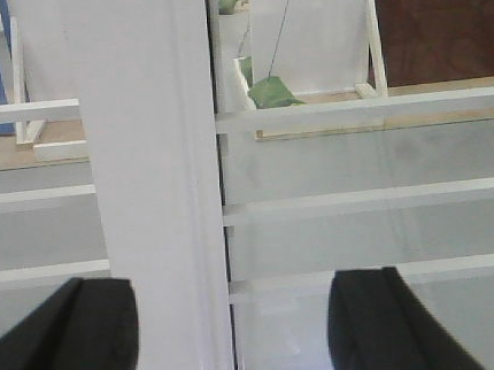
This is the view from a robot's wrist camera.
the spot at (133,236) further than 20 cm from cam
Yes

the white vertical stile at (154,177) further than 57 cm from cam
No

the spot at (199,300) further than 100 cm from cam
No

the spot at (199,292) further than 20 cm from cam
Yes

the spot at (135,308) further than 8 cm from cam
Yes

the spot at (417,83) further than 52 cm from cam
No

